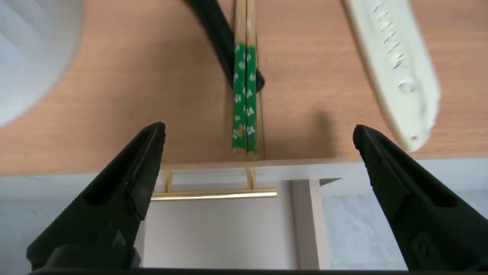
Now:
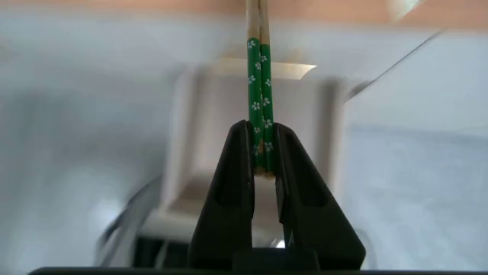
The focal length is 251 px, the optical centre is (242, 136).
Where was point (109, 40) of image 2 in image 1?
out of view
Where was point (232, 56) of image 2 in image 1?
[163, 192]
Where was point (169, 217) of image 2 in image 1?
out of view
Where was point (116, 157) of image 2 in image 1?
out of view
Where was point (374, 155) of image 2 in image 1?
[346, 231]
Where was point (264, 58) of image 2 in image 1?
moved
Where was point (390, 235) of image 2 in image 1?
out of view
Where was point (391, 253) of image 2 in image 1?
out of view
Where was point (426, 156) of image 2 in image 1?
hidden
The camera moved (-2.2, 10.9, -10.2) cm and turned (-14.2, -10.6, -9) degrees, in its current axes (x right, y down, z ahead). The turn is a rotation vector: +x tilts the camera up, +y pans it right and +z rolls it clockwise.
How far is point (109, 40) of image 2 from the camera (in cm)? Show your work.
In image 1: out of view, so can't triangulate
Depth by eye ~ 40.8 cm
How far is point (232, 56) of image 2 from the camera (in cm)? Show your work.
In image 1: (163, 192)
Lens distortion: small
Without the rotation = (163, 192) rotated by (14.2, 10.6, 9) degrees = (210, 119)
Disparity in y = 119 - 56 = 63 px
Pixels from centre = 119 - 136 = -17 px
Depth = (focal length * move down - pixels from centre * move ahead) / disparity = (251 * 10.9 - (-17) * (-10.2)) / 63 = (2735.9 - 173.4) / 63 = 2562.5 / 63 = 40.7 cm
